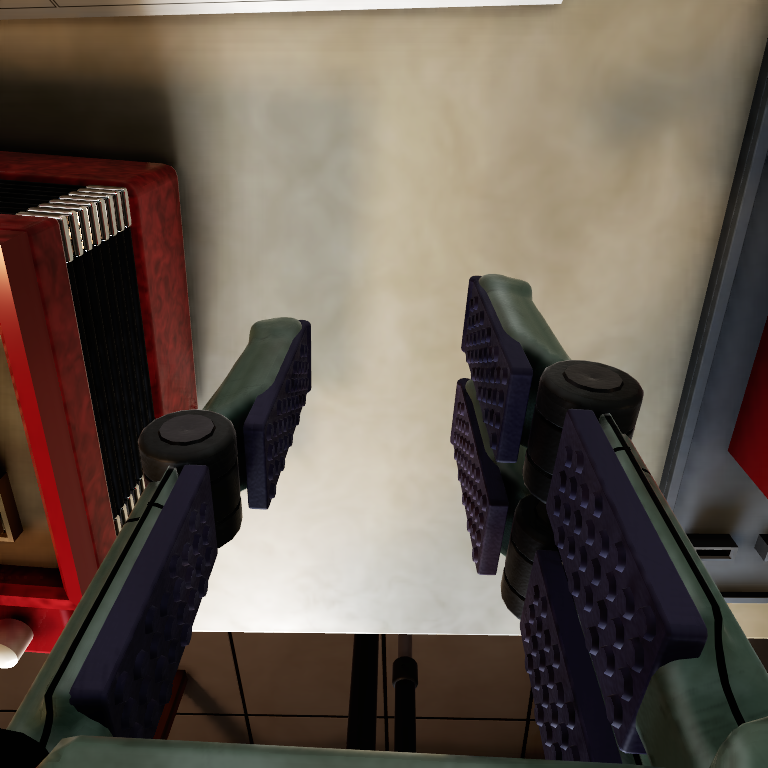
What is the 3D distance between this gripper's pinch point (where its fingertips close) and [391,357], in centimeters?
20.7

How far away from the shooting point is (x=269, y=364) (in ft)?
0.389

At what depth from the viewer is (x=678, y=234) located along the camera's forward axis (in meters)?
0.300

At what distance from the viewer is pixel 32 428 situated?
0.622 ft

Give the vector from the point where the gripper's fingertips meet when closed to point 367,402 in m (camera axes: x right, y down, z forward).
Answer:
(-0.009, 0.008, 0.221)

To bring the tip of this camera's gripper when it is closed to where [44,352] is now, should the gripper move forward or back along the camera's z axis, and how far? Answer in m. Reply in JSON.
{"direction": "forward", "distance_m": 0.057}

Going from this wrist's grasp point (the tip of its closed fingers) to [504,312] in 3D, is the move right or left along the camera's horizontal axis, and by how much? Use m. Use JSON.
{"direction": "right", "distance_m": 0.023}

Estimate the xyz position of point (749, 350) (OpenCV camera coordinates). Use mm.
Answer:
(193, -18, 320)

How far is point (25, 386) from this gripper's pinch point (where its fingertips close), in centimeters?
12.0

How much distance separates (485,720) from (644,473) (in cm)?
195.3

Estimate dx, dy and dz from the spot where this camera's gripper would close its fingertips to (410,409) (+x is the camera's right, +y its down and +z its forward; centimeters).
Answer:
(1.6, 1.3, 22.2)

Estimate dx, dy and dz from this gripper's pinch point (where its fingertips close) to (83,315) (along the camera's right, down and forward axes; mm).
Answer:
(-106, -27, 84)

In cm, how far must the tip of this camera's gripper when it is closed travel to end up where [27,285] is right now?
11.7

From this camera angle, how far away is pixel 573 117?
0.277m

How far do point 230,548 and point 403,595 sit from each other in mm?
124

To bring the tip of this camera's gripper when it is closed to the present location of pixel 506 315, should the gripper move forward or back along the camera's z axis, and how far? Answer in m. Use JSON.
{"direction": "back", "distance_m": 0.018}

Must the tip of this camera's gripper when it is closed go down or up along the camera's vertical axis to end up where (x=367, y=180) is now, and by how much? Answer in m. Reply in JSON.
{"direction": "up", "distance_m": 0.101}

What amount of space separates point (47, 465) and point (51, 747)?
0.160m

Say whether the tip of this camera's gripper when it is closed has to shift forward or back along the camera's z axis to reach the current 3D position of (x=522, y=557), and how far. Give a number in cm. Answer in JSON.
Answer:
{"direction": "back", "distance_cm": 2.9}

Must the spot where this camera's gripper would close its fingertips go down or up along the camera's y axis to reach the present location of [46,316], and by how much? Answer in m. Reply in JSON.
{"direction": "up", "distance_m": 0.023}
